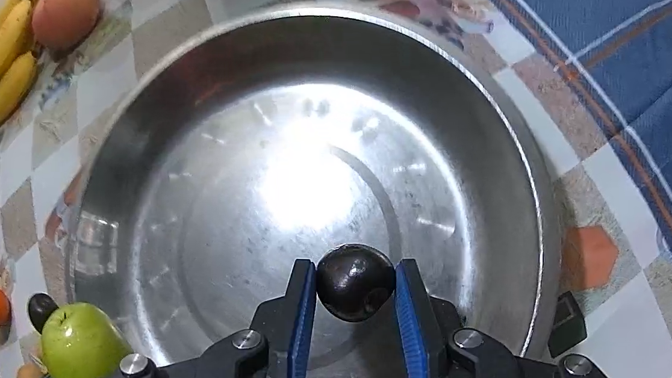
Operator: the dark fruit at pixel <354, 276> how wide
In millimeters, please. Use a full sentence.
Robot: The estimated width of the dark fruit at pixel <354, 276> is 26 mm.
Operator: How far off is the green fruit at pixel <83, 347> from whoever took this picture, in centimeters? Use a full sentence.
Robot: In this image, the depth of the green fruit at pixel <83, 347> is roughly 9.0 cm.
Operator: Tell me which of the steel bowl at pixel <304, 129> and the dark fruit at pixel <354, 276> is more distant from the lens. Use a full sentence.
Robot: Between the steel bowl at pixel <304, 129> and the dark fruit at pixel <354, 276>, the greater distance from the camera belongs to the steel bowl.
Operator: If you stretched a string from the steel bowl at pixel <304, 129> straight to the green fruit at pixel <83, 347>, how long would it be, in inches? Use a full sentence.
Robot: The distance of the steel bowl at pixel <304, 129> from the green fruit at pixel <83, 347> is about 5.5 in.
